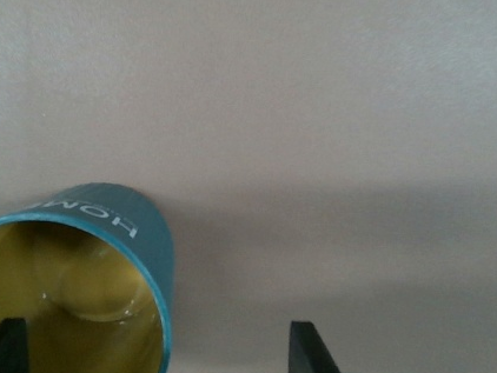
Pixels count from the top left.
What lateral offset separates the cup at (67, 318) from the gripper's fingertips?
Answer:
Something like 52 millimeters to the left.
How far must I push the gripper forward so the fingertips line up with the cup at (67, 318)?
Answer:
Roughly 65 millimeters.
